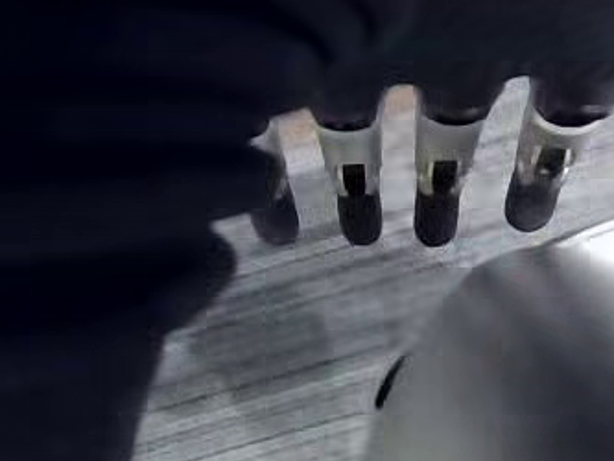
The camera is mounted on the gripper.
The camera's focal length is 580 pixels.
Tell me how far into the scene the spot at pixel (x=332, y=343) sits, measured from the camera. (in cm)

55 cm.

Guess how far the spot at pixel (x=552, y=342) is from the lens. (in cm)

13 cm.

Find the depth of the spot at pixel (x=358, y=21). (in cm)

8 cm.

depth of the spot at pixel (x=592, y=283)
(in cm)

12 cm.

Need depth of the spot at pixel (x=30, y=402) from the camera. (in cm)

8 cm.

From the camera, how far is the spot at pixel (x=205, y=11)? (in cm)

6 cm.

